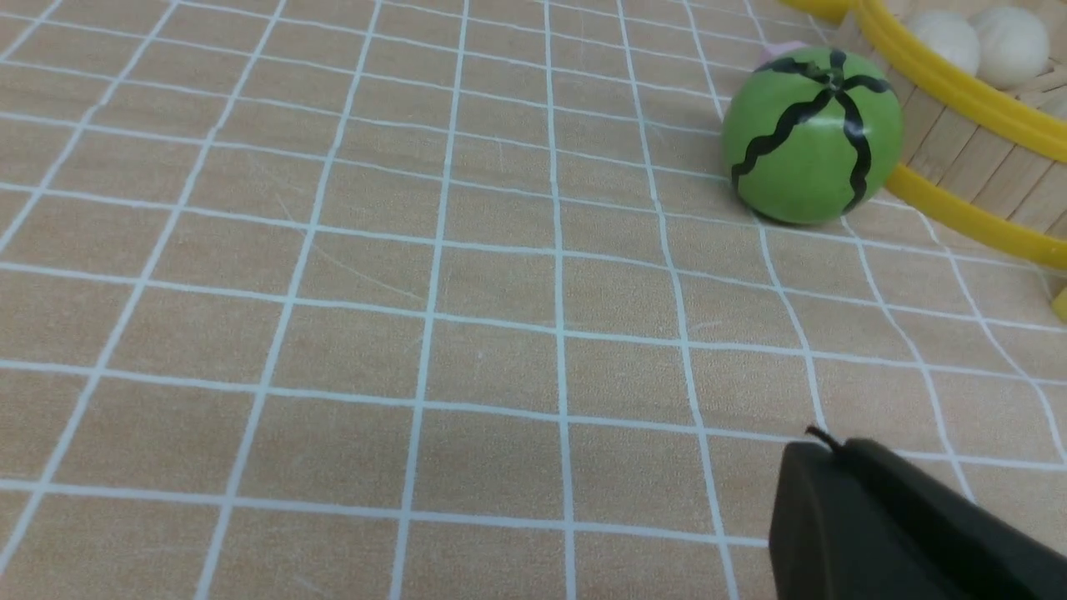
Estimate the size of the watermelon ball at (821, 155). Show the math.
True size ≈ 7.2 cm
Edges: (773, 59), (849, 210)
Size in the image = √((849 − 773)² + (210 − 59)²) = 169 px
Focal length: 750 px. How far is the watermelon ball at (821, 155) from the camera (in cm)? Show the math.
Distance = focal length × true size / size in the image = 750 × 7.2 / 169 = 32.0 cm
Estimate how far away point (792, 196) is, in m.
0.32
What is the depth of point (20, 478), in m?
0.20
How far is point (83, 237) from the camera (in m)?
0.26
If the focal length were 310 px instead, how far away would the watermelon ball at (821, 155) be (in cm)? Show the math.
Distance = focal length × true size / size in the image = 310 × 7.2 / 169 = 13.2 cm
